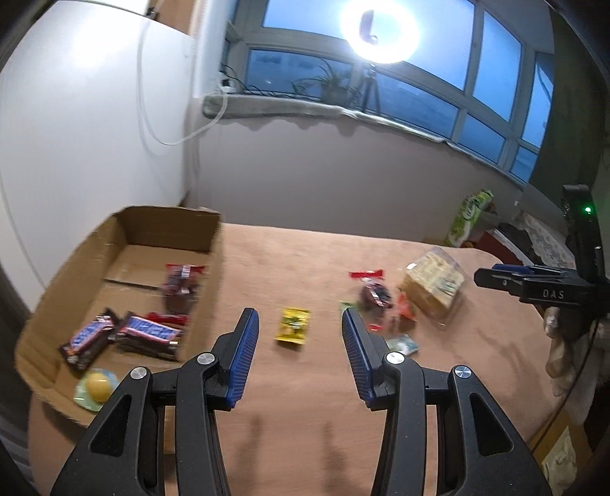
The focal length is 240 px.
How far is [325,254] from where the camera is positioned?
34.2 cm

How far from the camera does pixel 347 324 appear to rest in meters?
0.10

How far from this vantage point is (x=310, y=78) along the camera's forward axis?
1.00 m

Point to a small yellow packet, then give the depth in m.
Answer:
(293, 324), 0.231 m

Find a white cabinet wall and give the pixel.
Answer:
(95,133)

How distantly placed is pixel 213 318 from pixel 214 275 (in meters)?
0.04

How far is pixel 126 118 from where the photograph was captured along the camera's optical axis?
0.28 metres

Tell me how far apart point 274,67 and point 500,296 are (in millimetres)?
1488

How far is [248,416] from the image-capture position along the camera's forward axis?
6.07 inches

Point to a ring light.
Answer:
(377, 30)

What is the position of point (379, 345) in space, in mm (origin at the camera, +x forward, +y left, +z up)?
(84, -31, -37)

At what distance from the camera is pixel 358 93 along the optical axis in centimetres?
67.0

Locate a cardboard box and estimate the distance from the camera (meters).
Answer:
(126, 232), 0.268 meters

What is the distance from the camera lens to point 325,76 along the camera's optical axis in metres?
1.06

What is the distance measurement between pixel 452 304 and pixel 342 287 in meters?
0.18

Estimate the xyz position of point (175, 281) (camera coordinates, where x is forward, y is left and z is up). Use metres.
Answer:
(0.205, 0.122, -0.028)

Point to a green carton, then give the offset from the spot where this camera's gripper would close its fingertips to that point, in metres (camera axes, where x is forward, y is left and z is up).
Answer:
(473, 213), offset (0.661, -0.739, 0.203)

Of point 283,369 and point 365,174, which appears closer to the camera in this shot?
point 283,369

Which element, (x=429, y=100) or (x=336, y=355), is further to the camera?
(x=429, y=100)

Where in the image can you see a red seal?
(376,293)

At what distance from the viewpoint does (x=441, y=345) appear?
0.775 ft

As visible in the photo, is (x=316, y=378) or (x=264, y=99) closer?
(x=316, y=378)

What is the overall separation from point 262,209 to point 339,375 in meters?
0.68
